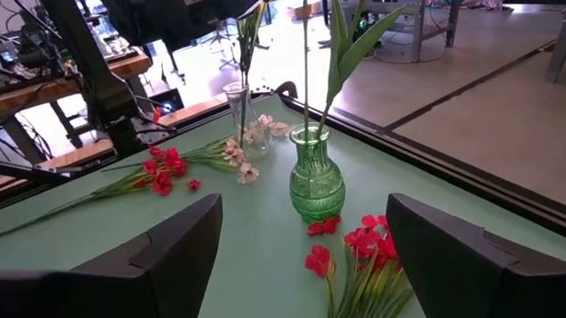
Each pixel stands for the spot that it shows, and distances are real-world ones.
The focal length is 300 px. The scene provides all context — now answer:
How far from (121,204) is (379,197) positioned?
0.427 meters

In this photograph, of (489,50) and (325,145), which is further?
(489,50)

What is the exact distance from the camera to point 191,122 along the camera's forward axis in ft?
2.407

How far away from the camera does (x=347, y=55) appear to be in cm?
26.5

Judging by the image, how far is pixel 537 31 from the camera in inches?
133.27

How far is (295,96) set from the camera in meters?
0.790

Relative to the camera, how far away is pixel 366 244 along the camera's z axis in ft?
1.039

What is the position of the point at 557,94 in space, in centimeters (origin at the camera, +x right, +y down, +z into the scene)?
(207.2, -48.9, 222.9)

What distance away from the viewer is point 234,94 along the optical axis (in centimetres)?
49.9

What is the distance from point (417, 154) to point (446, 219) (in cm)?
43.0

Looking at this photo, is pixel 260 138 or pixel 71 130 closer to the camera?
pixel 260 138

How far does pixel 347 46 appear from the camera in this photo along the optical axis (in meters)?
0.268

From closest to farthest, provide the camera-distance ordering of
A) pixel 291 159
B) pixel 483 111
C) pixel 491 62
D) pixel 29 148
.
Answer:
1. pixel 291 159
2. pixel 29 148
3. pixel 483 111
4. pixel 491 62

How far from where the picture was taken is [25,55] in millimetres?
1281

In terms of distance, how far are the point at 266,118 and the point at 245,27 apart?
0.704ft

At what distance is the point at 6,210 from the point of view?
541mm

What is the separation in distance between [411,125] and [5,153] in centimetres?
249.5

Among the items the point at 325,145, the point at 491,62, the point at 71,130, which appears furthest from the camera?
the point at 491,62

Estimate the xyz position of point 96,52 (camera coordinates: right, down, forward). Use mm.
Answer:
(-335, -190, 532)

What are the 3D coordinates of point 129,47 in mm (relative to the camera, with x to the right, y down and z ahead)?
(-906, -659, 1754)

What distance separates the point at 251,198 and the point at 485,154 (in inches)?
72.71

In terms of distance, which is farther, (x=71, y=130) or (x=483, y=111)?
(x=71, y=130)

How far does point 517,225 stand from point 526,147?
1.886 metres
